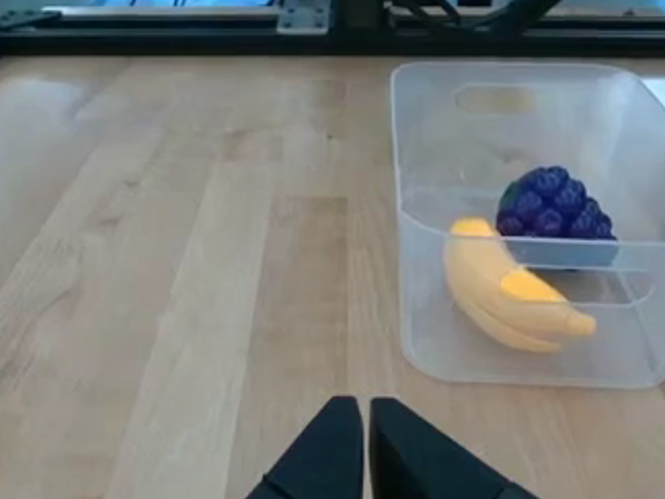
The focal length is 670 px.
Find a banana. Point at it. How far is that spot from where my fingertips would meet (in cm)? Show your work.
Where the fingertips would meet: pixel (368, 432), depth ≈ 11.0 cm
Banana: pixel (510, 300), depth ≈ 26.1 cm
Forward = object depth − fingertip depth = 26.1 − 11.0 = 15.1 cm
Right of the fingertips ≈ 6.9 cm
Down from the fingertips ≈ -2.5 cm
Straight-line distance = √(forward² + right² + down²) = √(15.1² + 6.9² + (-2.5)²) = 16.8 cm
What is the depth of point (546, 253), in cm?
24.0
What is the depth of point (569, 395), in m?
0.291
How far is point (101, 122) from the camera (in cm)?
52.9
